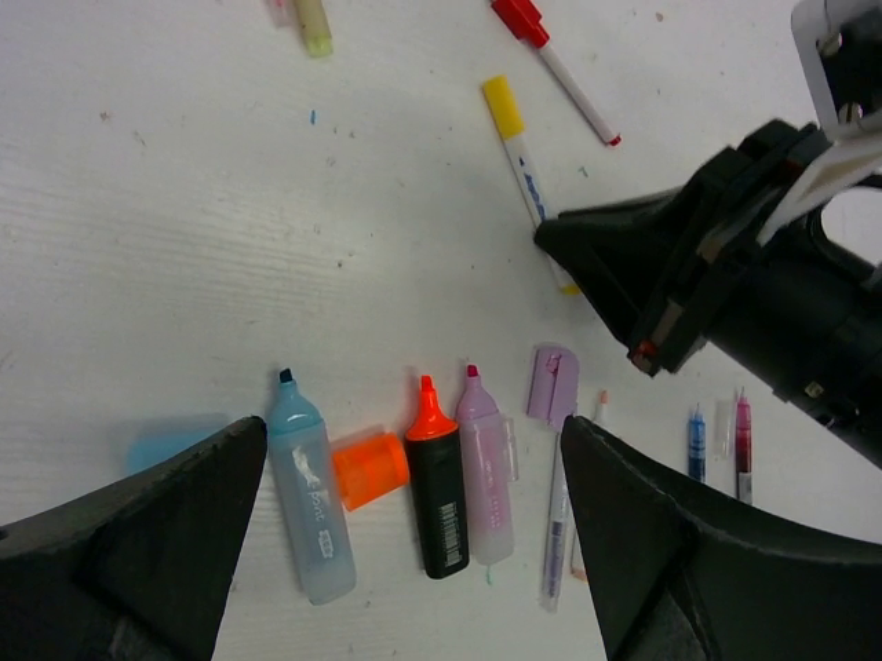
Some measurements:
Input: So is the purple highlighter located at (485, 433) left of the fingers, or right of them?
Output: right
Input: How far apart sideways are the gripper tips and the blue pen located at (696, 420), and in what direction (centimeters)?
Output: right 18.1
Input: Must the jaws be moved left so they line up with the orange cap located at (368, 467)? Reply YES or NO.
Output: YES
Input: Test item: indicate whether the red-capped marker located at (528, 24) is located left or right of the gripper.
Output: right
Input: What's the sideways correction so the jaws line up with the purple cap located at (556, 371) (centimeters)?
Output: right 6.6
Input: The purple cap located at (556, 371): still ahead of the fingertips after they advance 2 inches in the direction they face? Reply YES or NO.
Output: YES
